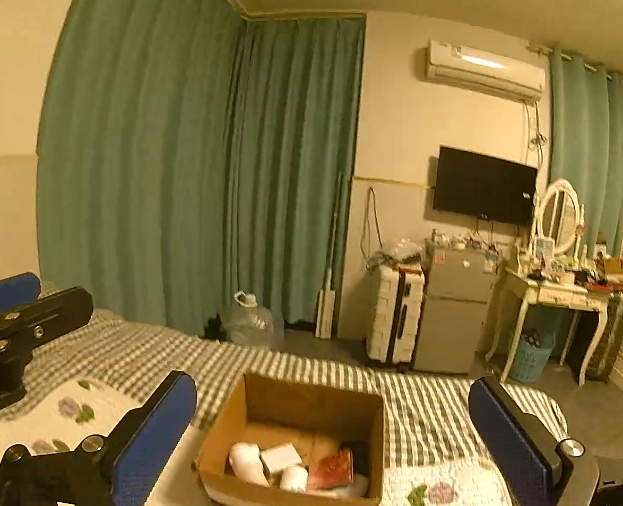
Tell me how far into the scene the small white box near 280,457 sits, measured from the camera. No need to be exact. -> 40cm
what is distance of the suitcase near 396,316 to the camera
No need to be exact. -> 180cm
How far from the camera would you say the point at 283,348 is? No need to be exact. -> 215cm
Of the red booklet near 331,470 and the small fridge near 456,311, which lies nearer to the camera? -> the red booklet
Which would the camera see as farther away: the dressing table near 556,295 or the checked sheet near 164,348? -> the dressing table
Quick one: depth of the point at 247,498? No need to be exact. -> 29cm
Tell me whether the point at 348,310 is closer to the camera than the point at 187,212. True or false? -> false
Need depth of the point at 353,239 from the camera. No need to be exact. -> 223cm
